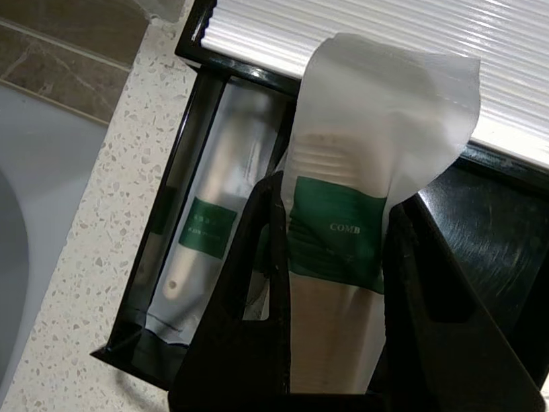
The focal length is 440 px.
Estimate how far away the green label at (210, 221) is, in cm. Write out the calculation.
Real size ≈ 2.7 cm
Edges: (200, 251), (216, 205)
Size in the image = √((216 − 200)² + (251 − 205)²) = 49 px
Depth = focal length × real size / size in the image = 440 × 2.7 / 49 = 24.2 cm
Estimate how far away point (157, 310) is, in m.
0.25
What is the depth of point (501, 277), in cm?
22.7
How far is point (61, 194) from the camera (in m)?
0.53
